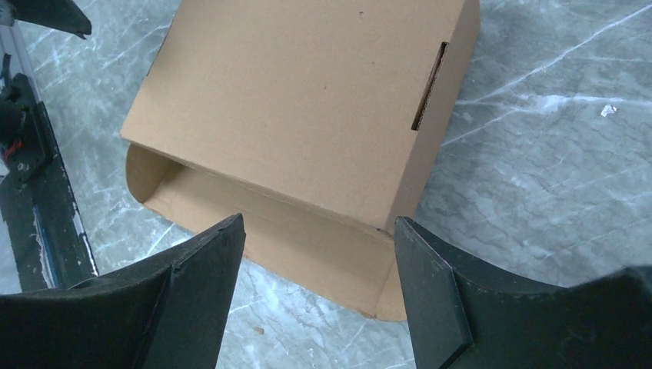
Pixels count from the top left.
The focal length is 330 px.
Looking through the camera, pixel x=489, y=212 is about 0.233 m away.
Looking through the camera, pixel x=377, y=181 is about 0.193 m away.
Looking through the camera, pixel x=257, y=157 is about 0.231 m away.
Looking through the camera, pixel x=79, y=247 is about 0.393 m away.
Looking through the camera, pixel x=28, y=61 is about 0.539 m away.
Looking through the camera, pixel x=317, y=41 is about 0.238 m away.
